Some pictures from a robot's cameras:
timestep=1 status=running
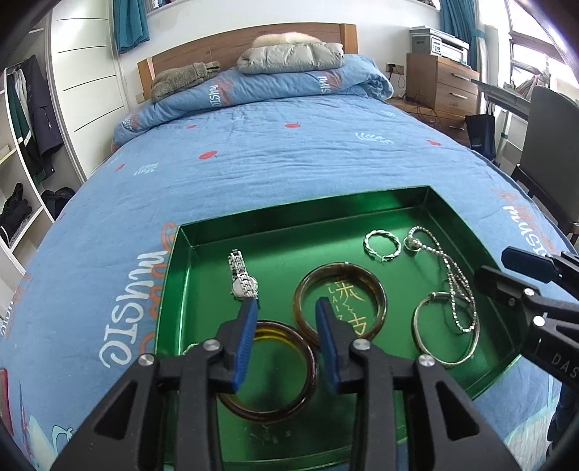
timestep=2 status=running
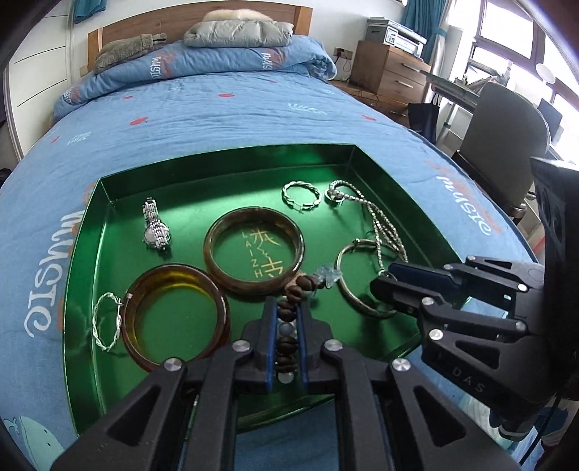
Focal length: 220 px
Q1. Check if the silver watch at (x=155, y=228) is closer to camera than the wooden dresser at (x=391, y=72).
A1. yes

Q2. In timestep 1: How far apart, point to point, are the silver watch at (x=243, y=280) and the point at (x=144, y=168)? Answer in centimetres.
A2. ~49.8 centimeters

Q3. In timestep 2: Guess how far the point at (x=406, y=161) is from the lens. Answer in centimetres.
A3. ~33.8 centimeters

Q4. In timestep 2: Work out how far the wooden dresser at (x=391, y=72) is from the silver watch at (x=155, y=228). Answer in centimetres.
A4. ~174.1 centimeters

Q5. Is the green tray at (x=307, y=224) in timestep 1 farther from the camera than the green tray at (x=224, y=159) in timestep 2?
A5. yes

